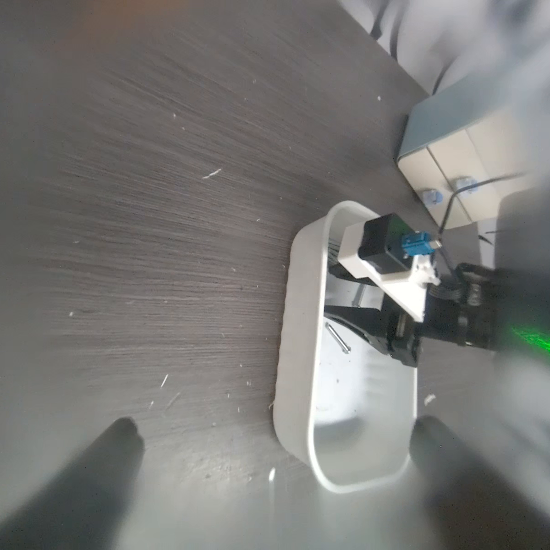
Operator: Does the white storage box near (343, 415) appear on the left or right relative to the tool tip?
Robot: right
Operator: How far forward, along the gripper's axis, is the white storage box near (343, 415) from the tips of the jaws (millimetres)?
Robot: 177
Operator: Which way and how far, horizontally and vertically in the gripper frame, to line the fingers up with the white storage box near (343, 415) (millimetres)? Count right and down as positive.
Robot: (87, 206)
